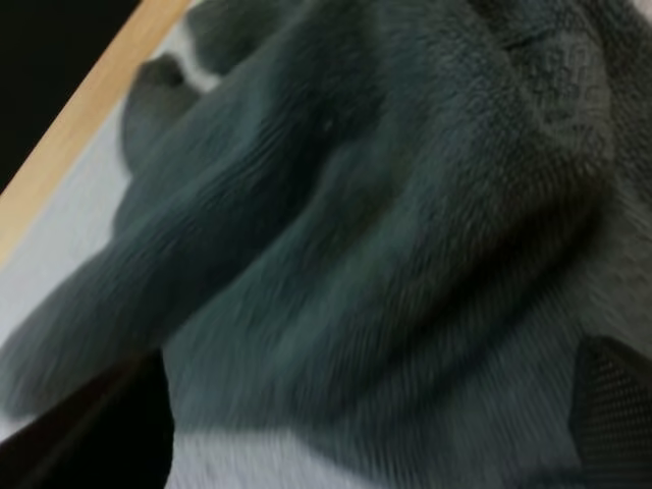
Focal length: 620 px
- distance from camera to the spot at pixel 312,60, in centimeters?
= 17.4
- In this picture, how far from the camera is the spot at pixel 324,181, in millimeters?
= 176
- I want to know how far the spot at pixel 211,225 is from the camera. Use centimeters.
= 18.2
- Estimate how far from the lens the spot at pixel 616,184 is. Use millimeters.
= 171
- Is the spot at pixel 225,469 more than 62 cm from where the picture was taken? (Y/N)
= N
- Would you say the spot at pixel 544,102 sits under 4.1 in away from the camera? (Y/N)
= N
